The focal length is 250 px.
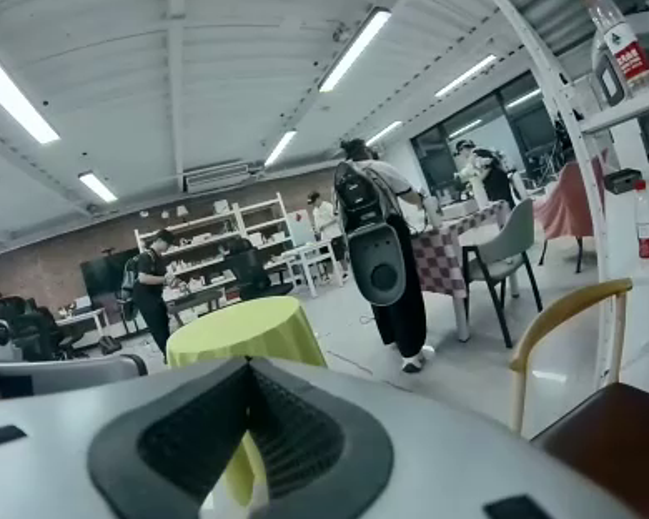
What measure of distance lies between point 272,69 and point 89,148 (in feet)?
8.35

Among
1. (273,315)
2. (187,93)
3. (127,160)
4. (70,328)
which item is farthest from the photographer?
(70,328)

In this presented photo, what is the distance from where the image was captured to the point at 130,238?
3.95 metres

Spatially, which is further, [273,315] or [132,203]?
[132,203]

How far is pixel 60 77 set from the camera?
99.8cm

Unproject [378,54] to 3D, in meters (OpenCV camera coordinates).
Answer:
(0.872, -2.636, 2.778)

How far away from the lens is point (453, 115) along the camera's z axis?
15.356ft

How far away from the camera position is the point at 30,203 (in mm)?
2269

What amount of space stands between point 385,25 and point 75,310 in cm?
670.0

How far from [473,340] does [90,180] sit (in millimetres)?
4274

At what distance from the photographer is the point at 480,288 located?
2.39m

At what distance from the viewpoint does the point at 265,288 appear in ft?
9.91

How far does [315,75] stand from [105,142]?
2.90m

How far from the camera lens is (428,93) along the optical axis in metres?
4.28

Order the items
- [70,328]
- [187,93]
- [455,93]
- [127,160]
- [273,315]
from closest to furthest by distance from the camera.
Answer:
[273,315] → [187,93] → [127,160] → [70,328] → [455,93]

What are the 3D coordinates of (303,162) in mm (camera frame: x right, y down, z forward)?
(-395, -2139, 5302)

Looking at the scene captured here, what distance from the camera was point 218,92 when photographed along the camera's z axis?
2381 millimetres

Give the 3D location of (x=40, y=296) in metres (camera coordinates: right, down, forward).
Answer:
(-5.451, 0.944, 2.937)

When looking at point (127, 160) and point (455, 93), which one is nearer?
point (127, 160)

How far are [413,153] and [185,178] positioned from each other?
4748 mm

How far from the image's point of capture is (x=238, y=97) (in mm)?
2657

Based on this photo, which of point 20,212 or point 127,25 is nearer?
point 127,25

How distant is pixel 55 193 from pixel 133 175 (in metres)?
1.34
